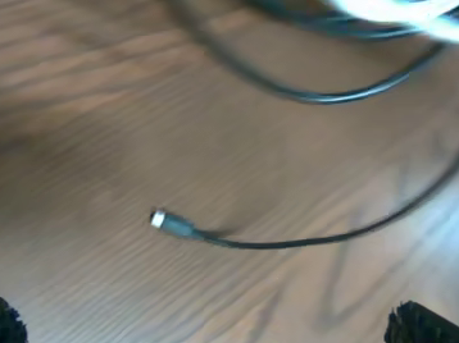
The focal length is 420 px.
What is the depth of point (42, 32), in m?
0.28
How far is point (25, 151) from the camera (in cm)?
25.3
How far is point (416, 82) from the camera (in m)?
0.44
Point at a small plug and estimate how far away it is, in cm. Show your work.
Location: (166, 222)
Edge pixels: (150, 216), (198, 232)
Size in the image = √((198 − 150)² + (232 − 216)²) = 51 px
Actual size ≈ 3.6 cm
Depth = focal length × actual size / size in the image = 420 × 3.6 / 51 = 29.6 cm
